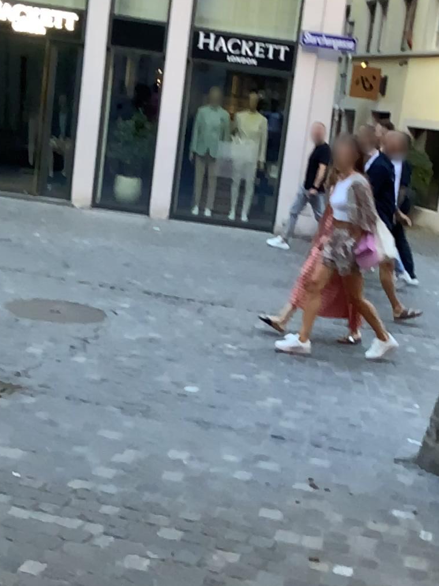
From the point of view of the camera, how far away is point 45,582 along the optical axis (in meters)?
2.84

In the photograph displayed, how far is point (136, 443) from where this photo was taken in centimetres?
430

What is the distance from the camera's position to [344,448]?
15.2 ft

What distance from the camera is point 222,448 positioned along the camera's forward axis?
4.41 meters

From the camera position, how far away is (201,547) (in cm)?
324

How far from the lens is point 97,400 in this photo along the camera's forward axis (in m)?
4.90

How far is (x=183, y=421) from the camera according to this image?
474 cm

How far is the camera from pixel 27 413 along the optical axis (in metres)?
4.53

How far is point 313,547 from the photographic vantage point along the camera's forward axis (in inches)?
132
